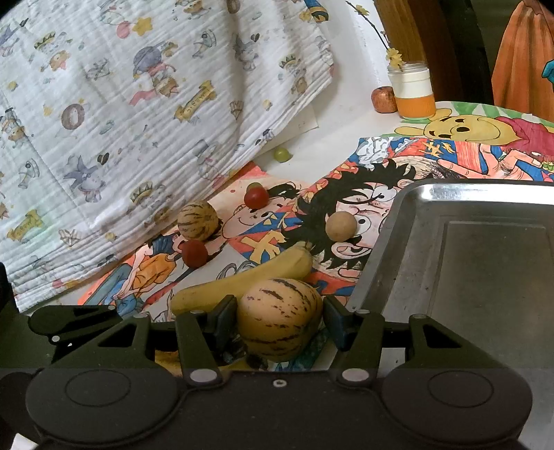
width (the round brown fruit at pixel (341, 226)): 0.029 m
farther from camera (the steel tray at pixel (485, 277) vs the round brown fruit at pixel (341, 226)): the round brown fruit
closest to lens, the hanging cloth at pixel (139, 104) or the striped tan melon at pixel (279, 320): the striped tan melon
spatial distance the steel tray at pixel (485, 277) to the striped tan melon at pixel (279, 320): 0.144 m
